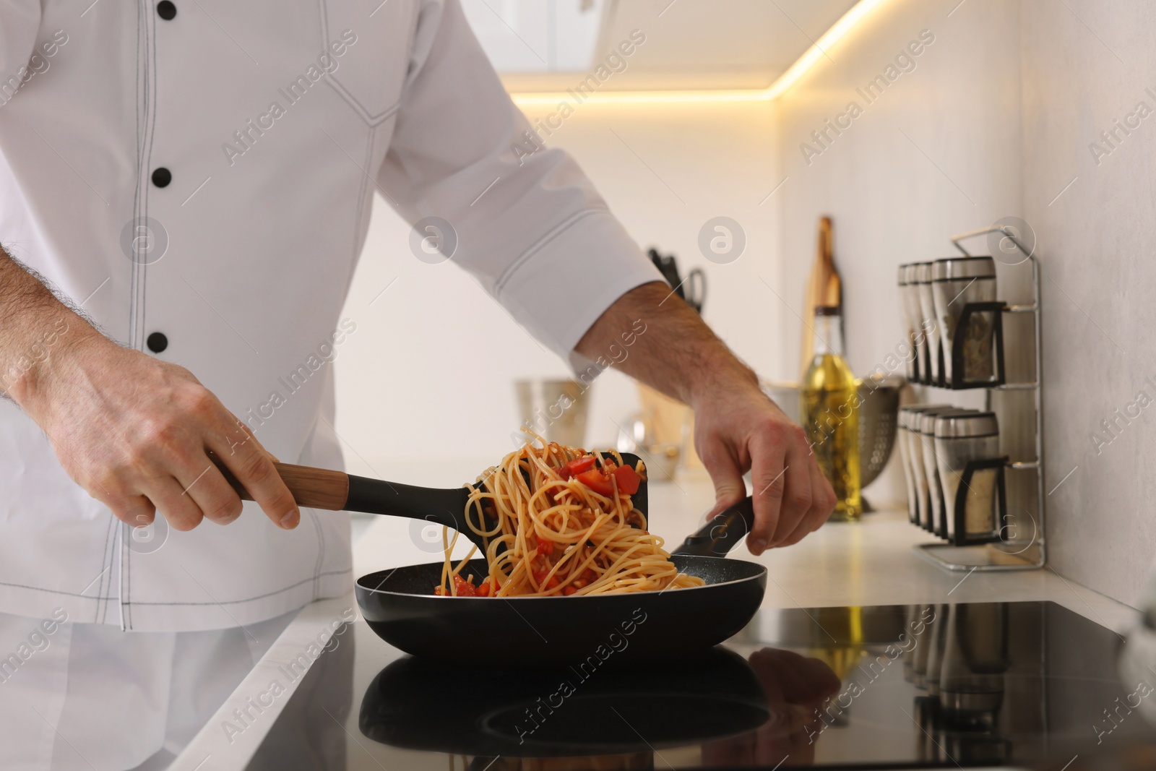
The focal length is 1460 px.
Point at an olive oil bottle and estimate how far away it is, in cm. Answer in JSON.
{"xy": [834, 414], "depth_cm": 162.8}
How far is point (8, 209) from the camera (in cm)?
116.2
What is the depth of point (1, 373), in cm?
98.8
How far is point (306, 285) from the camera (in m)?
1.216
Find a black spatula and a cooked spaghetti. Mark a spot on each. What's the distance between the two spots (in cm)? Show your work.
Black spatula: pixel (387, 493), depth ≈ 97.9 cm
Cooked spaghetti: pixel (562, 530), depth ≈ 106.6 cm
Gap in the image plane ≈ 12.1 cm
Depth gap = 106.6 - 97.9 = 8.7 cm
Distance = sqrt(gap in the image plane^2 + depth gap^2) = sqrt(12.1^2 + 8.7^2) = 14.9 cm
